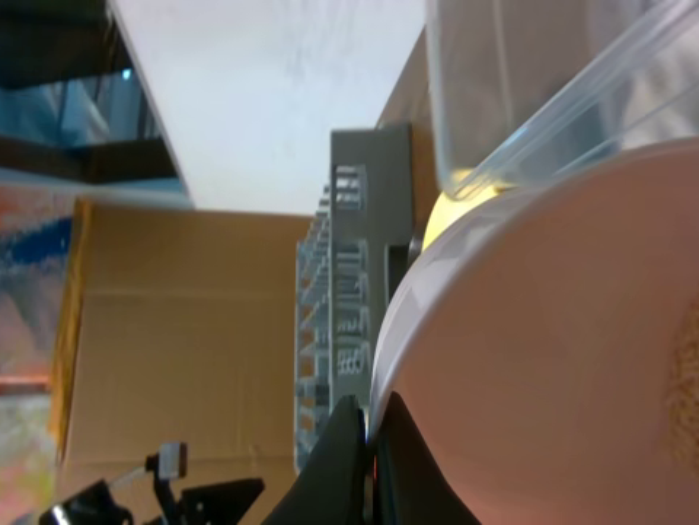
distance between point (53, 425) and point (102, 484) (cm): 67.1
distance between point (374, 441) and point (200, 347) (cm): 114.4
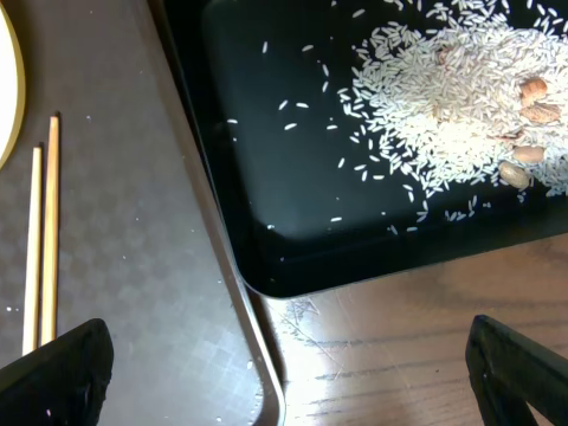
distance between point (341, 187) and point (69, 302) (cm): 19.7
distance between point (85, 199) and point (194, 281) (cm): 8.8
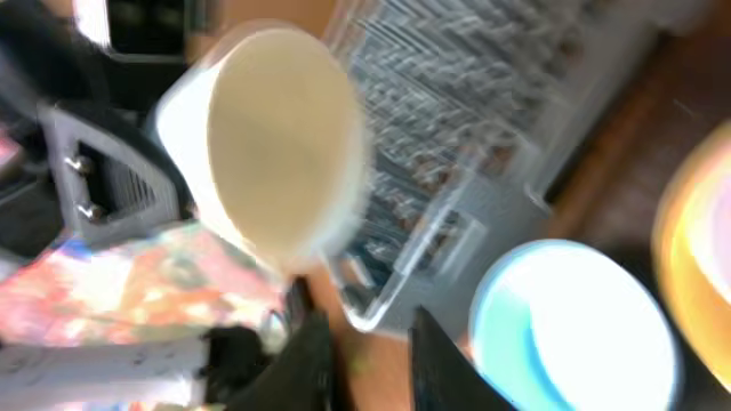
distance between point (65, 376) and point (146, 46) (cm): 37.3
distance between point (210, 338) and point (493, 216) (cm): 37.3
